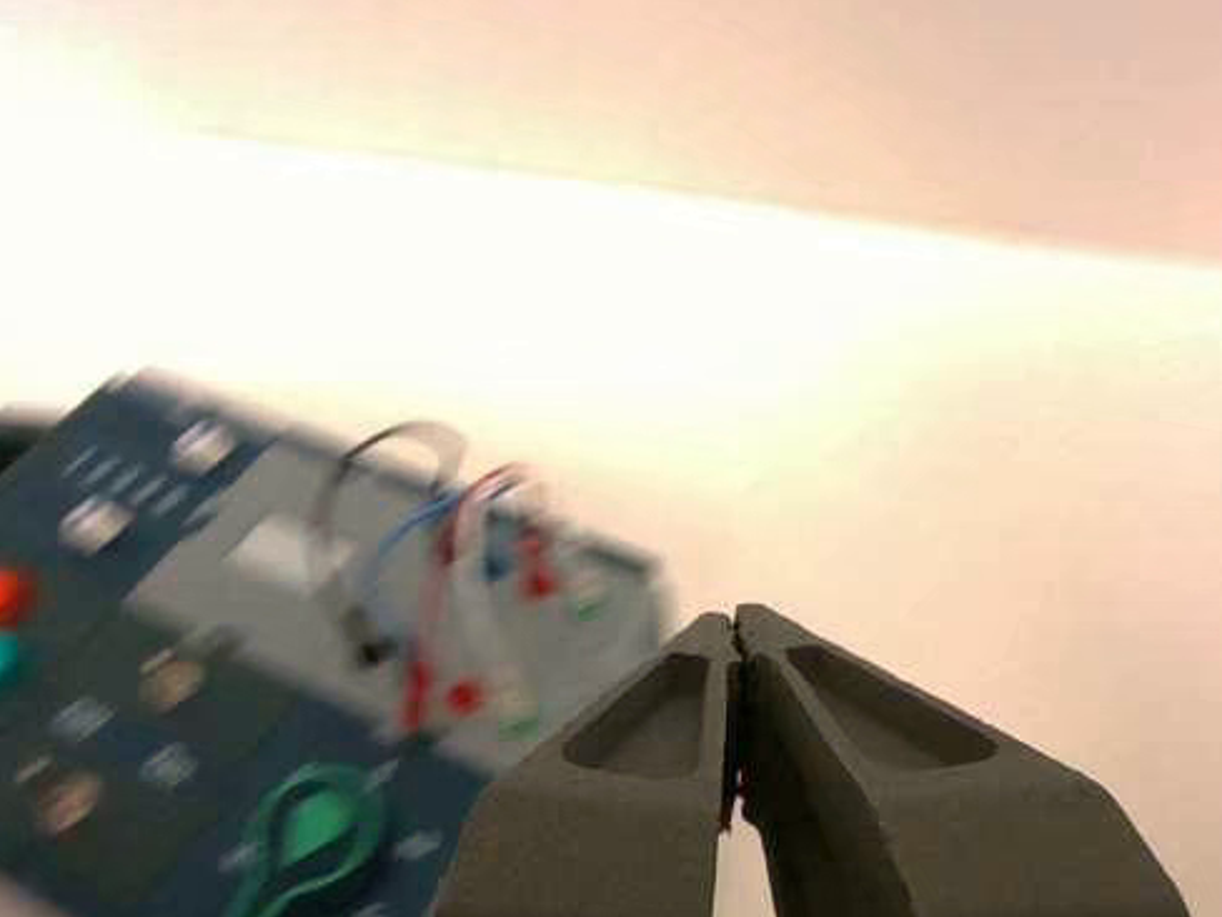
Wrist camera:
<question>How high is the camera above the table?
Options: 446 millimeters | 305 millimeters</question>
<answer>446 millimeters</answer>
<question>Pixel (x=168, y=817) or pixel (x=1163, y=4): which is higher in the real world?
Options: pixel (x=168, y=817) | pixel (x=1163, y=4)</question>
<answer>pixel (x=1163, y=4)</answer>
